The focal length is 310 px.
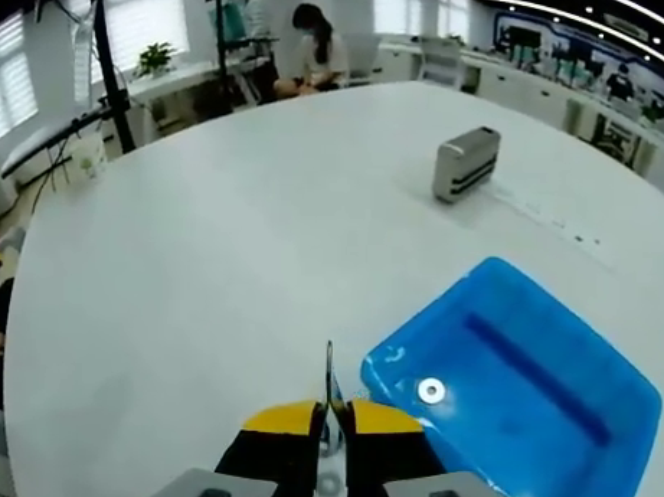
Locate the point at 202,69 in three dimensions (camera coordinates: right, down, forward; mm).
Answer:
(-886, -1231, 1699)

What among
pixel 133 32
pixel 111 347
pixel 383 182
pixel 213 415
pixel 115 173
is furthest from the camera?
pixel 133 32

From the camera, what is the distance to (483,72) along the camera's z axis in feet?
6.415

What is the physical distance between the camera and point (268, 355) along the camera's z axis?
7.33 inches

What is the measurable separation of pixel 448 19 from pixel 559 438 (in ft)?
22.561

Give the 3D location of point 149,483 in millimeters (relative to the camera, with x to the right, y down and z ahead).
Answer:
(-106, 136, 113)

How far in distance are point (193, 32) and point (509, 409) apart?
447.5 centimetres

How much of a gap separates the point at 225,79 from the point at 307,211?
163.6 centimetres

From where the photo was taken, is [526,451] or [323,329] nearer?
[526,451]

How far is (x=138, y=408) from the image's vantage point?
0.149 m

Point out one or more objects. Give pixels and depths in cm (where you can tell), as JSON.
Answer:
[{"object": "tweezers", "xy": [333, 392]}, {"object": "person", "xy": [316, 46], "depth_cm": 171.4}]

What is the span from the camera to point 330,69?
1806 mm

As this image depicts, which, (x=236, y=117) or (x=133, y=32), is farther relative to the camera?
(x=133, y=32)

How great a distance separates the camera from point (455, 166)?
0.921 feet

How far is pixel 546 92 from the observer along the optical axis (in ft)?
5.295

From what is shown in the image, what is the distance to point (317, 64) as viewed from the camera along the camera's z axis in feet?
5.941

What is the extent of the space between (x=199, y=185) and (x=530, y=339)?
0.387m

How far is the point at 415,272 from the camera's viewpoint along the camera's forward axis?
23.9 centimetres
